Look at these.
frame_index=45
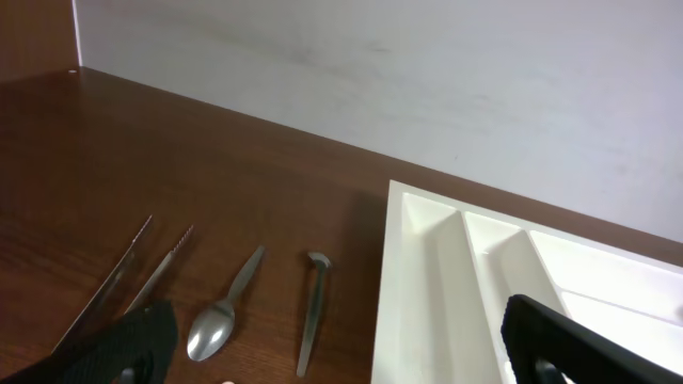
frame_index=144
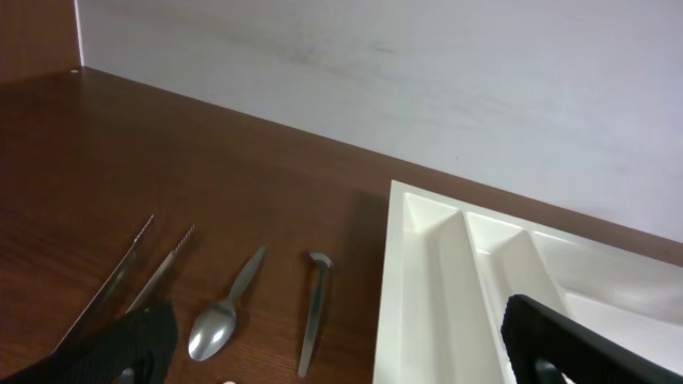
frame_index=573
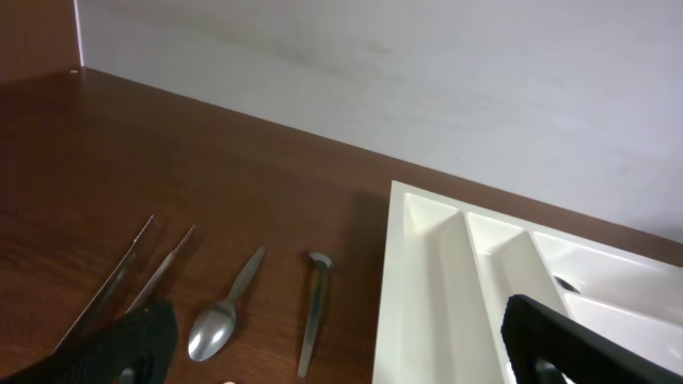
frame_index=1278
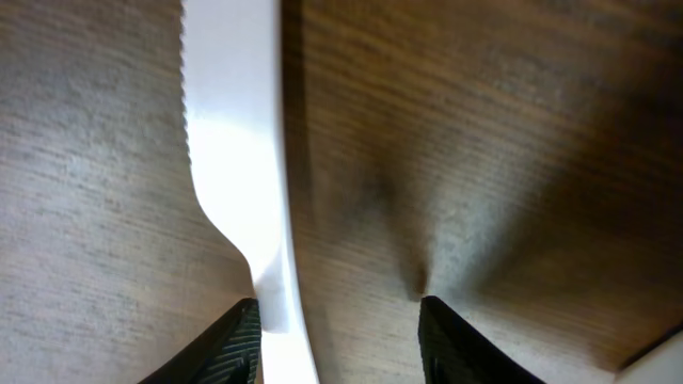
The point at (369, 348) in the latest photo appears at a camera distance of 0.11 m.
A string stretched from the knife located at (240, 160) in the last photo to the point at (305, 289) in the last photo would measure 0.04 m.
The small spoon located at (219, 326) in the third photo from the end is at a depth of 0.25 m.
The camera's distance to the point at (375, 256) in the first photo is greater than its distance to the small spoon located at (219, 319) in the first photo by 0.12 m.
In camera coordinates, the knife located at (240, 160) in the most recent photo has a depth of 0.08 m.
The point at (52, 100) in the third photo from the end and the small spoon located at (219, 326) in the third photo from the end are 0.47 m apart.
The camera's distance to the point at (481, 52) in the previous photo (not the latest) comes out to 0.52 m.
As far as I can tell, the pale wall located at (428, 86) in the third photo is 0.56 m from the camera.
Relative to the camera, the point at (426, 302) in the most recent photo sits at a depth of 0.09 m.
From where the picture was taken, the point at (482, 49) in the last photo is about 0.07 m away.
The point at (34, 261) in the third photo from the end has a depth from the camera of 0.27 m.
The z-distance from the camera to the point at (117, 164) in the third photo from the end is 0.41 m.
